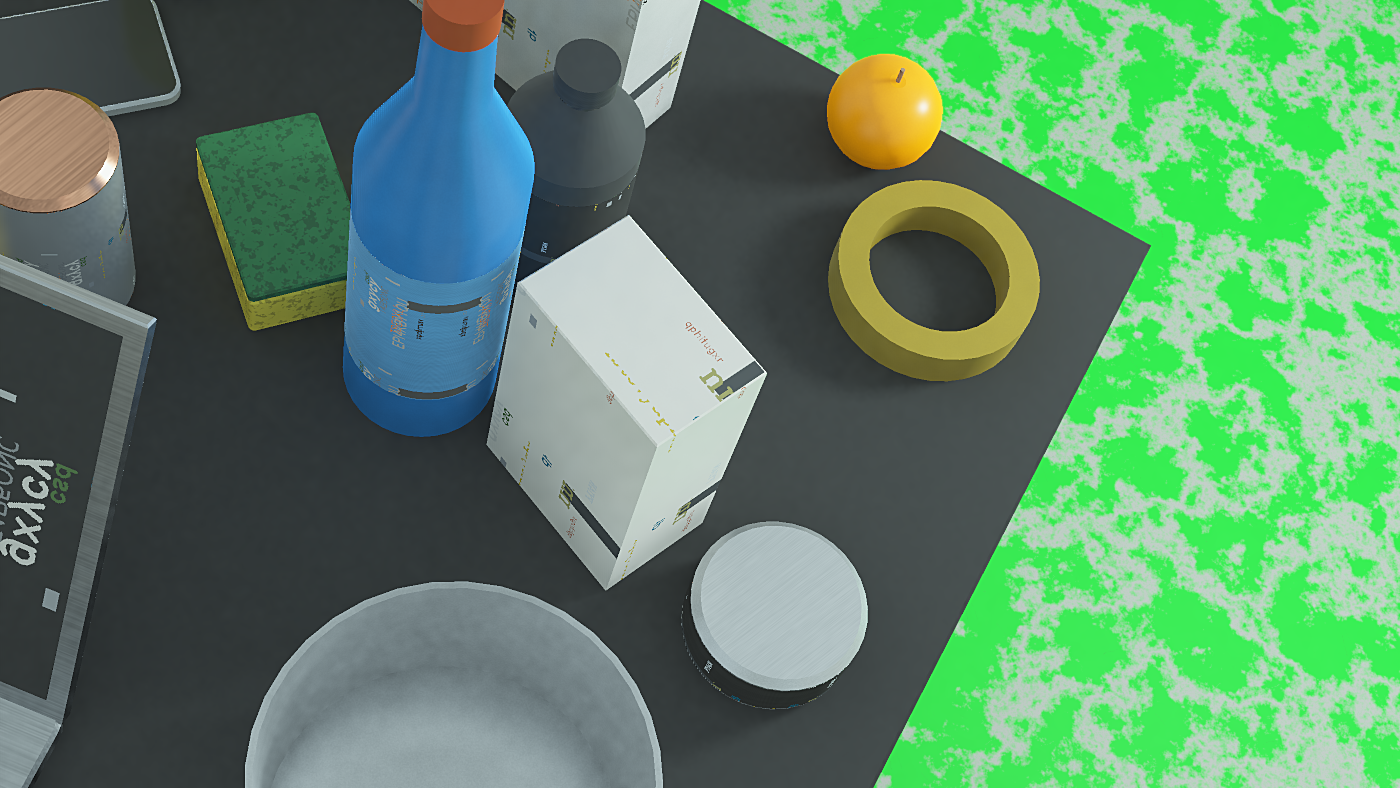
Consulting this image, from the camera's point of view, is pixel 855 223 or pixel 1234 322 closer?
pixel 855 223

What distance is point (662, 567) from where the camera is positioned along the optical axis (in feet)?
3.325

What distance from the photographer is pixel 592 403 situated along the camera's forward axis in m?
0.892

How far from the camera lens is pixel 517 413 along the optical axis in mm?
970

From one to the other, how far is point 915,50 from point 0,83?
1125 millimetres

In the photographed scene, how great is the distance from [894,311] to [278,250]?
0.312 m

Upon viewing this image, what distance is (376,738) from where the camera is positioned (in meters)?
0.946

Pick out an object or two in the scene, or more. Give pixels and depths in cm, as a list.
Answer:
- can (774, 615): 97.4 cm
- box (619, 400): 86.9 cm

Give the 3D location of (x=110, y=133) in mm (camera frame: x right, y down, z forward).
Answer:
(-263, -116, 931)

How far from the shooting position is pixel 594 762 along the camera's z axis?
95.9 centimetres

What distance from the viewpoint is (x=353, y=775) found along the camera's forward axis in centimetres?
93.6

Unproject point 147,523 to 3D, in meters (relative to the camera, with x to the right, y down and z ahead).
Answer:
(-0.259, 0.061, 0.978)

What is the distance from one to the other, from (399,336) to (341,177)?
17.7 centimetres

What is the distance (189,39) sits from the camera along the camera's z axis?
1.105 m

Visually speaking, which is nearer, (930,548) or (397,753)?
(397,753)

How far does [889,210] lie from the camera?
110.3cm

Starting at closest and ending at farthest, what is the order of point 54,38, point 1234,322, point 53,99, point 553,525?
point 53,99
point 553,525
point 54,38
point 1234,322

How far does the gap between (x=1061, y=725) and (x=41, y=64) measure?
101.3 centimetres
